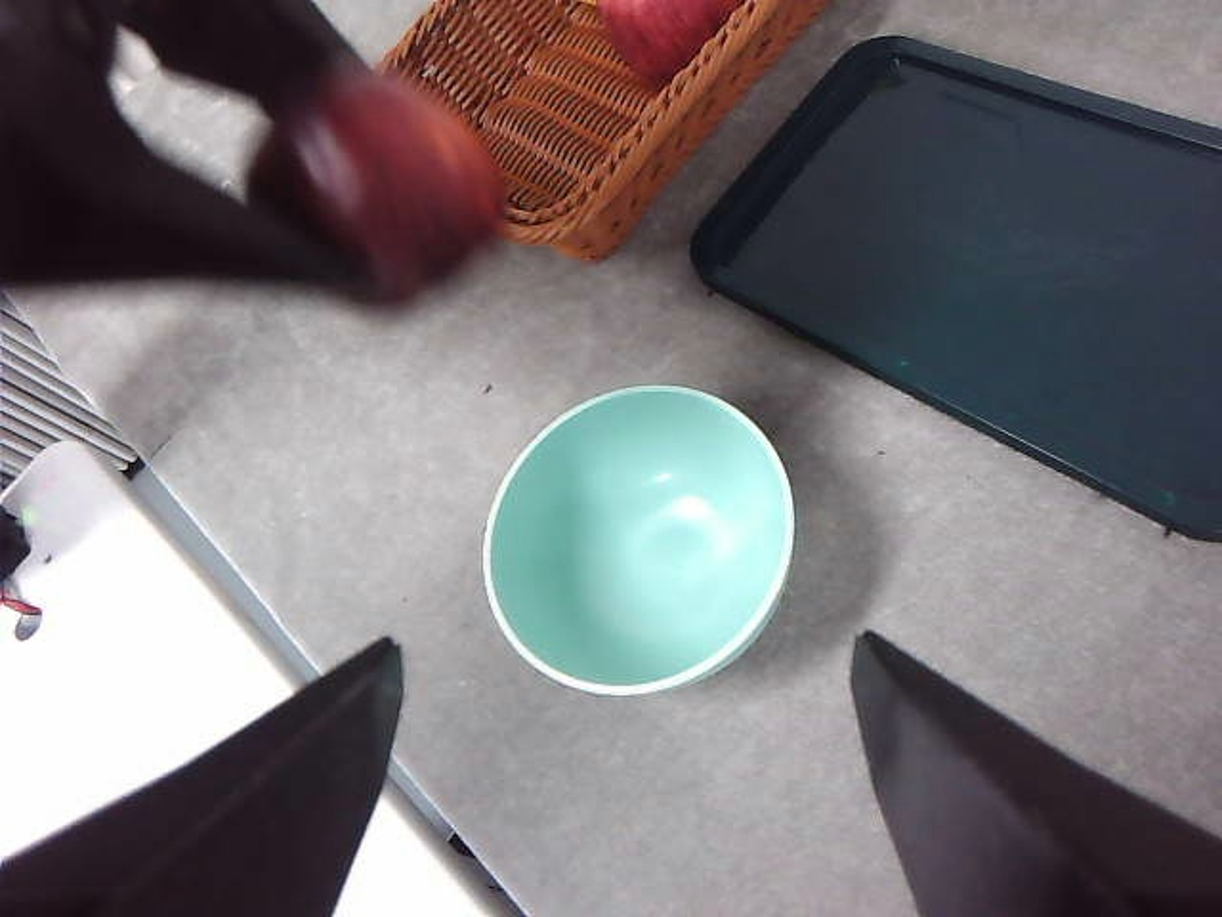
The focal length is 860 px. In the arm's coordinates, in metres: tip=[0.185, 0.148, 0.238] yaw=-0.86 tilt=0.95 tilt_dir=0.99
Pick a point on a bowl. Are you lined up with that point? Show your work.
Bowl: at (640, 537)
Where the gripper would land if lowered straight down: (852, 840)
Error right in the picture ≈ -0.073 m
Error up in the picture ≈ 0.121 m
Picture right, in the arm's axes = (cos(yaw), sin(yaw)) = (cos(-0.86), sin(-0.86)) = (0.652, -0.758)
Picture up, in the arm's axes = (-sin(yaw), cos(yaw)) = (0.758, 0.652)
Move = error right × picture right + error up × picture up = -0.073 × (0.652, -0.758) + 0.121 × (0.758, 0.652) = (0.044, 0.134) m
Target = tip + move = (0.185, 0.148) + (0.044, 0.134) = (0.229, 0.282) m
Length of the move = √(0.044² + 0.134²) = 0.141 m
Lined up (within 0.02 m)? 0.141 ≥ 0.02, so no
